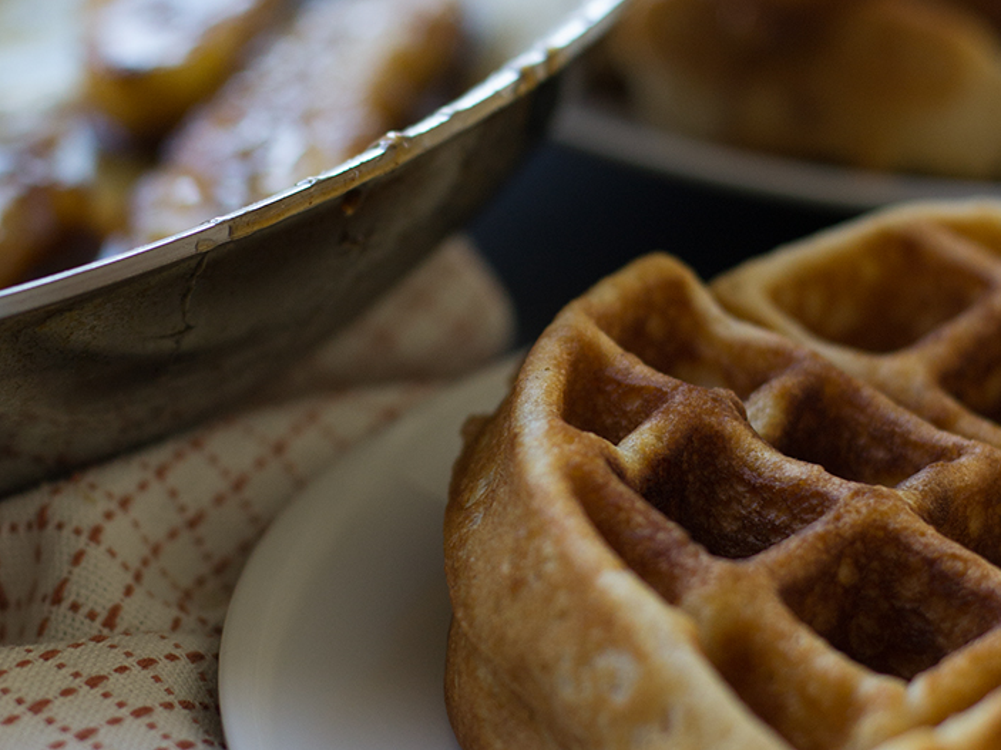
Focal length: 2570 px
What is the depth value of the caramelized banana slice seen at 305,103 in inches?

Estimated at 18.0 inches.

how far away is the caramelized banana slice seen at 305,103 from the spot at pixel 6,524
Answer in inches.

Roughly 4.3 inches.

I'm trying to tell which is farther from the camera, the spot at pixel 6,524 or the spot at pixel 514,618.

The spot at pixel 6,524 is further away.

Work out how far the spot at pixel 0,236 is from the camera's viewpoint. Answer in inches.

I'd say 16.8 inches.

Quick one: depth of the spot at pixel 691,500 in inches?

14.1 inches, roughly.

What distance is there between the spot at pixel 0,236 and the spot at pixel 691,500 in inches?

Looks like 5.3 inches.

